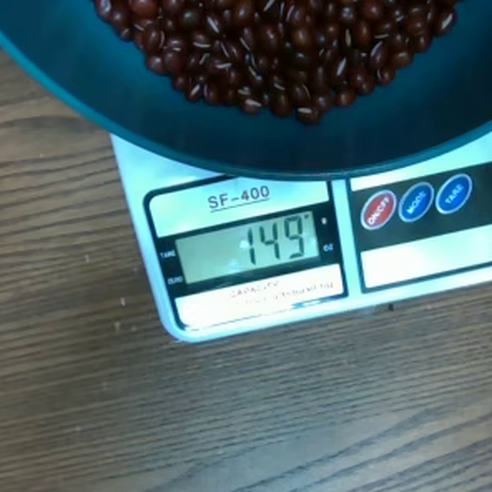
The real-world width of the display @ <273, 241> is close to 17 millimetres.
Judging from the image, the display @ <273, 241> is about 52 millimetres long.
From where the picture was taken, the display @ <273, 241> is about 205 millimetres away.
